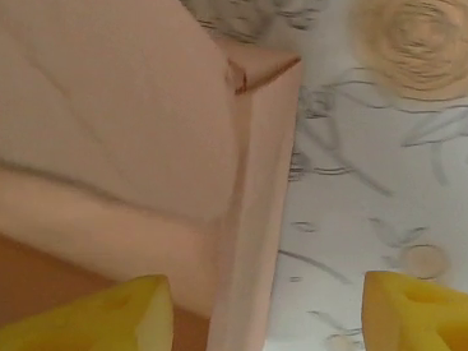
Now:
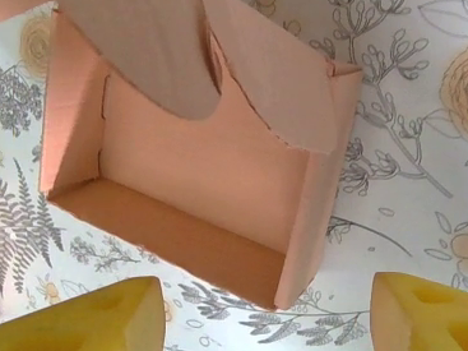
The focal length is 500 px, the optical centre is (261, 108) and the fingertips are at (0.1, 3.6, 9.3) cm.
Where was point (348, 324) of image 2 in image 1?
out of view
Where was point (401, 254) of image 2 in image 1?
[334, 282]
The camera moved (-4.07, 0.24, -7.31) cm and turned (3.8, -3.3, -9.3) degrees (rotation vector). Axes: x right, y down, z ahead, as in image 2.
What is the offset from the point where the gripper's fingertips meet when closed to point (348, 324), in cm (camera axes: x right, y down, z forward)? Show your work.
In image 1: out of view, so can't triangulate
Depth by eye: about 23.9 cm
Right of the camera = (x - centre x) * depth / focal length = (348 - 261) * 23.9 / 500 = 4.2 cm
Down from the camera = (y - centre y) * depth / focal length = (324 - 108) * 23.9 / 500 = 10.3 cm
From the fingertips = (right, down, depth) - fingertips = (4.2, 10.3, 23.9) - (0.1, 3.6, 9.3) = (4.1, 6.7, 14.6) cm
Would closing now pinch that exact spot? no
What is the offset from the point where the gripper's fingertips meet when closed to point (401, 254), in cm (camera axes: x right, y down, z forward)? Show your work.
In image 1: (334, 282)
Lens distortion: small
Without the rotation = (334, 282) rotated by (-3.8, 3.3, 9.3) degrees = (333, 334)
Parallax in y = 334 - 254 = 80 px
Pixels from centre = 334 - 108 = 226 px
Depth = (focal length * move down - pixels from centre * move ahead) / parallax = (500 * 0.24 - 226 * (-7.31)) / 80 = (120 - (-1652.06)) / 80 = 1772.06 / 80 = 22.2 cm
Right of the camera = (x - centre x) * depth / focal length = (401 - 261) * 22.2 / 500 = 6.2 cm
Down from the camera = (y - centre y) * depth / focal length = (254 - 108) * 22.2 / 500 = 6.5 cm
From the fingertips = (right, down, depth) - fingertips = (6.2, 6.5, 22.2) - (0.1, 3.6, 9.3) = (6.1, 2.9, 12.9) cm
Would closing now pinch that exact spot? no
